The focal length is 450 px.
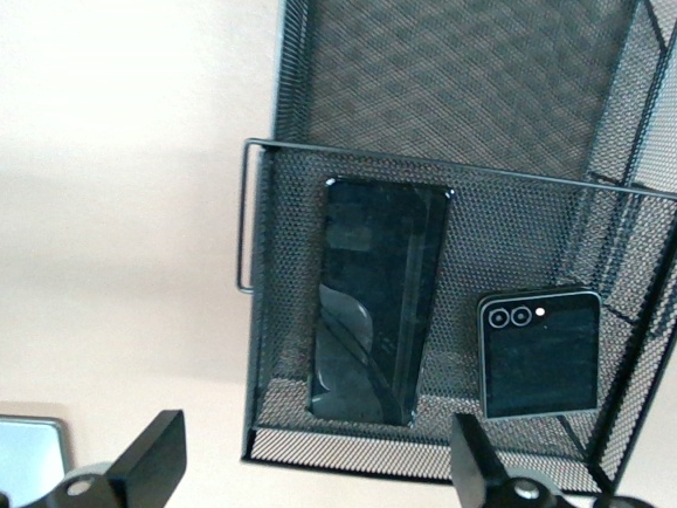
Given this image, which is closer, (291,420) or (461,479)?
(461,479)

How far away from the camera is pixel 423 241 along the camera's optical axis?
258mm

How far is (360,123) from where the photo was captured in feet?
1.206

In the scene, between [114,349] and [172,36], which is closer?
[172,36]

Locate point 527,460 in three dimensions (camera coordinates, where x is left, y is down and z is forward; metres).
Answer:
(-0.131, 0.143, 0.305)

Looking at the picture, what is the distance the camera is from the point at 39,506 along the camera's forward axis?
106 mm

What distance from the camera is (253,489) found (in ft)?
1.599

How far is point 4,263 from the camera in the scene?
0.414 m

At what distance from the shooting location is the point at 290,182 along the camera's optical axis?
0.257 metres

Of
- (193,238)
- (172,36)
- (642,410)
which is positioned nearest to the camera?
(642,410)

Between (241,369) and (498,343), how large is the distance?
263 millimetres

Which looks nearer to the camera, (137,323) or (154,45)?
(154,45)

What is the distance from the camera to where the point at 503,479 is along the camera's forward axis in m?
0.110

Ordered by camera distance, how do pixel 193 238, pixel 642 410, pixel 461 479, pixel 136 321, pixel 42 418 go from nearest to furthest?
pixel 461 479 → pixel 642 410 → pixel 193 238 → pixel 136 321 → pixel 42 418

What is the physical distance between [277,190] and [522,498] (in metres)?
0.199

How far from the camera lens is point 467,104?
361 millimetres

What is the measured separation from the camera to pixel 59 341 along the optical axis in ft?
1.433

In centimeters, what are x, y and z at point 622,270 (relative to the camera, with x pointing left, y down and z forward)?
(-19.8, 1.2, 30.7)

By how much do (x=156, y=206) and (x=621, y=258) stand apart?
0.369m

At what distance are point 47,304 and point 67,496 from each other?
385mm

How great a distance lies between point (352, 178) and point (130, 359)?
0.319 meters

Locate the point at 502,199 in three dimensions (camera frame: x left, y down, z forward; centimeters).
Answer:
(-9.7, -3.2, 26.4)

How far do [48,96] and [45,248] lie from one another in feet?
0.431
